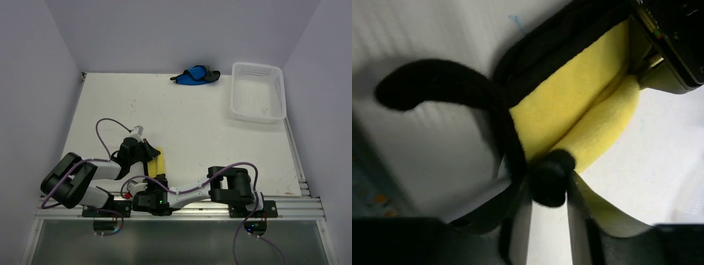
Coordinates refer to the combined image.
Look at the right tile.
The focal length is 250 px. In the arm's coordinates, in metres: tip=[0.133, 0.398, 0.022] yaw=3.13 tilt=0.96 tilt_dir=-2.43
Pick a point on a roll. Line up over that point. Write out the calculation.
Roll: pixel (550, 177)
Where the gripper would land: (547, 176)
Offset right in the picture ≈ -0.008 m
Offset up in the picture ≈ 0.004 m
Picture right, in the arm's axes = (cos(yaw), sin(yaw)) = (cos(3.13), sin(3.13)) = (-1.000, 0.012)
Picture up, in the arm's axes = (-sin(yaw), cos(yaw)) = (-0.012, -1.000)
Move = offset right * picture right + offset up * picture up = -0.008 * (-1.000, 0.012) + 0.004 * (-0.012, -1.000) = (0.008, -0.004) m
Goal = tip + move = (0.133, 0.398) + (0.008, -0.004) = (0.141, 0.394) m
Distance to move = sqrt(0.008^2 + (-0.004)^2) = 0.009 m
Lined up before moving (within 0.02 m)? 0.009 < 0.02, so yes
